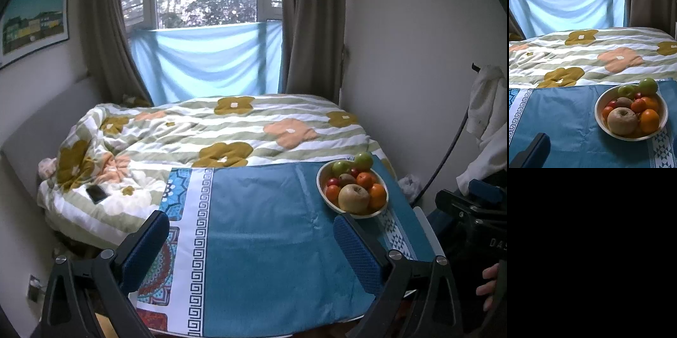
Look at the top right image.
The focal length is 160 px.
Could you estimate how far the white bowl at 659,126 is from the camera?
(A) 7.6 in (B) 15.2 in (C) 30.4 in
(B)
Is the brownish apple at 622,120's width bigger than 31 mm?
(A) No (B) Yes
(B)
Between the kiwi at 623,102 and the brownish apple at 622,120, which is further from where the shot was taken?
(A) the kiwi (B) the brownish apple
(A)
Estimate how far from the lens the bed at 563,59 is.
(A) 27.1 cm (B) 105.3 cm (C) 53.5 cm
(B)
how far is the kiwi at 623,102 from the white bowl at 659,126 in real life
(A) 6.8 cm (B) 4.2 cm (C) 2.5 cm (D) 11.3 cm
(D)
